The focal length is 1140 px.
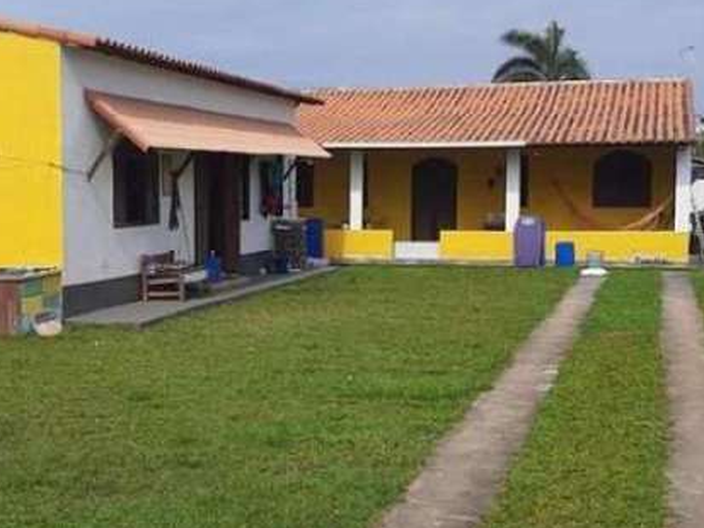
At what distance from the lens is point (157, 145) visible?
45.4ft

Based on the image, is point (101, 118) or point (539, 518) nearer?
point (539, 518)

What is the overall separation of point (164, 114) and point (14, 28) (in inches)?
113

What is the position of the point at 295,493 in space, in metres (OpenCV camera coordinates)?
(-0.31, 1.24, 6.18)

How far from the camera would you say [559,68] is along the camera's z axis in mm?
43193

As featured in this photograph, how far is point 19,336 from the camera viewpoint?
1223 cm

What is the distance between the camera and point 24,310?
484 inches

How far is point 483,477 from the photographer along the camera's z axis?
21.9 ft

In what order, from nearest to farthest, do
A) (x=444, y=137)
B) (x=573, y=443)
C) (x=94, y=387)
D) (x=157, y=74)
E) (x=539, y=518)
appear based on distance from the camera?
(x=539, y=518) < (x=573, y=443) < (x=94, y=387) < (x=157, y=74) < (x=444, y=137)

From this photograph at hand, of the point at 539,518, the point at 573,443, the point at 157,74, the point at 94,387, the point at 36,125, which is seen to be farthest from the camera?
the point at 157,74

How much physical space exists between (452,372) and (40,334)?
4.83m

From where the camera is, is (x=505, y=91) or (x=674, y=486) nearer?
(x=674, y=486)

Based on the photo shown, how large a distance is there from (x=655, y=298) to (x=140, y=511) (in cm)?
1248

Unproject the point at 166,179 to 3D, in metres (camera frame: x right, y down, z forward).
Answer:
(-2.76, -1.26, 16.83)

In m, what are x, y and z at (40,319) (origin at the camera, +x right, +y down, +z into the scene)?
(-3.48, 0.62, 12.57)

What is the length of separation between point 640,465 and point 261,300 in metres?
10.2

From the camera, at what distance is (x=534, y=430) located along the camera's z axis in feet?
25.9

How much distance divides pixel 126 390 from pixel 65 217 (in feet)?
16.2

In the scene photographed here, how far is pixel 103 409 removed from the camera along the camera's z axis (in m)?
8.43

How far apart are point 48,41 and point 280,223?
29.2 feet

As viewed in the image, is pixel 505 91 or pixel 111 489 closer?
pixel 111 489

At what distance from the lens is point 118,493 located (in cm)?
622

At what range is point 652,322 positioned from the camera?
552 inches
